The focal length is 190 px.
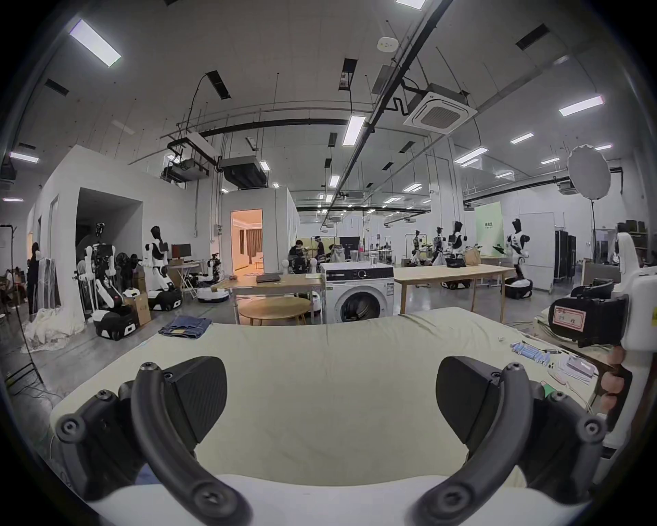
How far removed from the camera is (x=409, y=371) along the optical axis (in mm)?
598

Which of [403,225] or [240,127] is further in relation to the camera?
[403,225]

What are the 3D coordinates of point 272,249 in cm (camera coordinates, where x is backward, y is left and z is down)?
(-627.2, 186.9, -46.8)

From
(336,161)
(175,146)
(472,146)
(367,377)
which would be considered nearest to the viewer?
(367,377)

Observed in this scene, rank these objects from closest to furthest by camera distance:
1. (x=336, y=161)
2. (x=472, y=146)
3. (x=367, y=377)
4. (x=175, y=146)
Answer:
(x=367, y=377), (x=175, y=146), (x=472, y=146), (x=336, y=161)

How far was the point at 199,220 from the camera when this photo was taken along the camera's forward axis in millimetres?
5127

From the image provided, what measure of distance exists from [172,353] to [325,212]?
7.956 m

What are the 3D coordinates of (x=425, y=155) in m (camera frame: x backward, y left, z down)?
(-6.183, -3.710, -4.169)

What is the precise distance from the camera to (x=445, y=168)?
574.9cm

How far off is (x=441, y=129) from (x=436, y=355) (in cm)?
403.1

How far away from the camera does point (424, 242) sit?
21.915ft

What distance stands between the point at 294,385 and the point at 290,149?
27.321 feet

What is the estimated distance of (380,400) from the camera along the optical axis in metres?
0.471

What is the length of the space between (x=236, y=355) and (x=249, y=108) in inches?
238.28

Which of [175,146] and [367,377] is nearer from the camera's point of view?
[367,377]

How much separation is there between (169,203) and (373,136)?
7210 mm

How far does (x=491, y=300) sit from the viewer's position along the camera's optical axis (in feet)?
8.969

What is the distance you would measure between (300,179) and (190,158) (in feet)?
17.504

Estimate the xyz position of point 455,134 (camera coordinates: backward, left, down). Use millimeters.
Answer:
(-5074, -4594, -4704)

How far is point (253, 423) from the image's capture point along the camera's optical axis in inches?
14.69

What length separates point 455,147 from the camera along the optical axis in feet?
19.144

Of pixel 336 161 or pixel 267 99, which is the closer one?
pixel 267 99

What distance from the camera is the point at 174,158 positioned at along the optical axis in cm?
375.6
